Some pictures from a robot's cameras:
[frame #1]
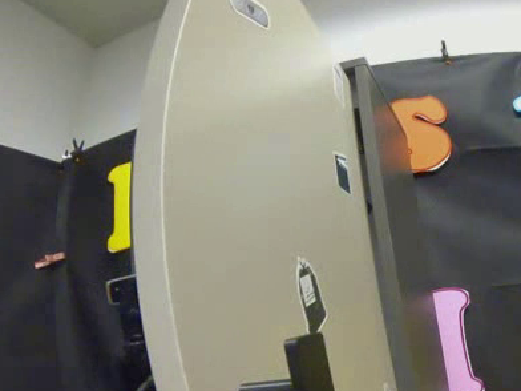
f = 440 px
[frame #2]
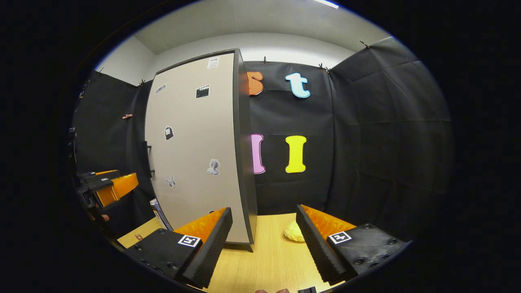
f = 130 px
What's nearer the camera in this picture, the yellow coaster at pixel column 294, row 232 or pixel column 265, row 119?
the yellow coaster at pixel column 294, row 232
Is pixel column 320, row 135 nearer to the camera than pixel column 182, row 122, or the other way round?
pixel column 182, row 122
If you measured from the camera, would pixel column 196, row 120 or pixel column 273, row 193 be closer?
pixel column 196, row 120
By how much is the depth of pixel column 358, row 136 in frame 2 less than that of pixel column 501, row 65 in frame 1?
297 mm
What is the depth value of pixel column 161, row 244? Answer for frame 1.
approx. 131 mm
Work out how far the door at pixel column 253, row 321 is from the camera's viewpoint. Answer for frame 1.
approx. 163 mm
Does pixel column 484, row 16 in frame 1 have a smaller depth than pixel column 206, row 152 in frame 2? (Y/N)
N
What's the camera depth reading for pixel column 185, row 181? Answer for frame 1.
approx. 150 mm
